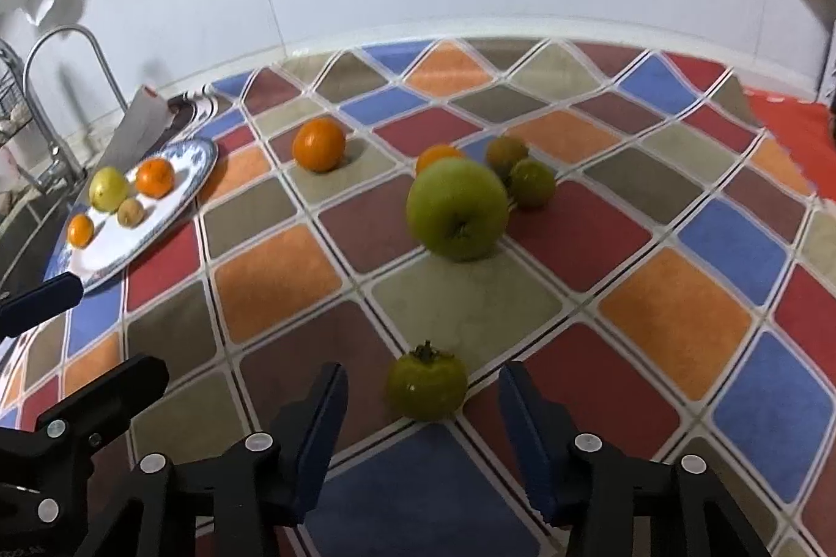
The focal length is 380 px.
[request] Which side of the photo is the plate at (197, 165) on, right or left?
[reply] Left
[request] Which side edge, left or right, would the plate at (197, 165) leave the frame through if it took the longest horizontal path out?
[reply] Right
